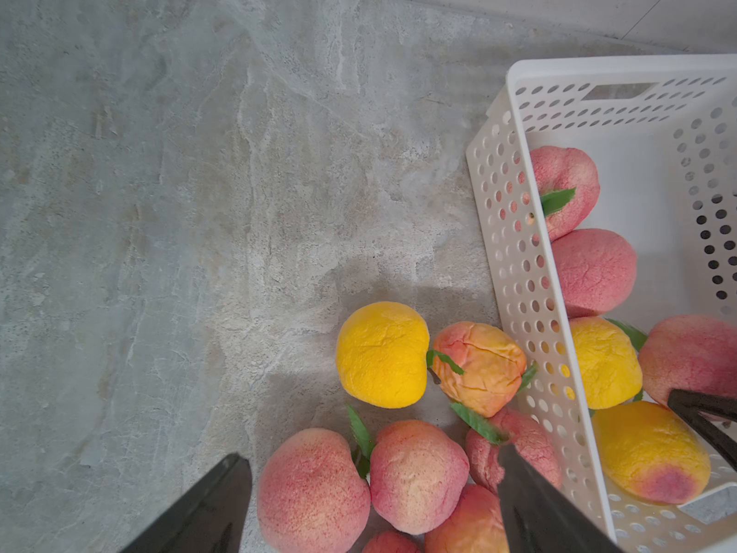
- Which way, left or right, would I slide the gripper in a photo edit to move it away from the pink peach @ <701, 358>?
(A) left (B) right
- A
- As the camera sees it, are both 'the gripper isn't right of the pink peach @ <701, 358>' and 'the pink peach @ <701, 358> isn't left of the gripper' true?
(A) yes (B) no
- A
